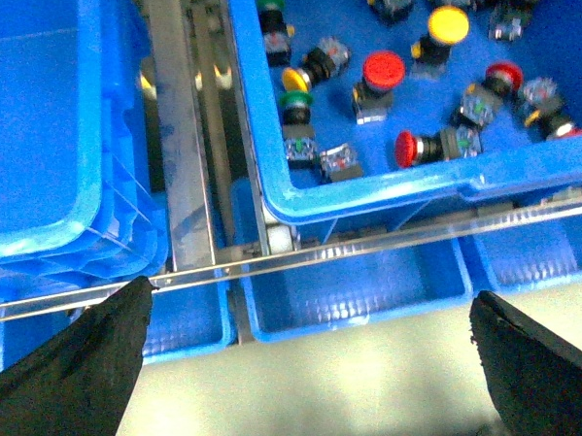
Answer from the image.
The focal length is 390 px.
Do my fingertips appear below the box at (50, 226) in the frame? Yes.
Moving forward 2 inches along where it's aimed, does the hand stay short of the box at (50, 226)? Yes.
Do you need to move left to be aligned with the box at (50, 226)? Yes.
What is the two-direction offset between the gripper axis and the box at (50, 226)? Left 5.0 inches / down 1.6 inches.
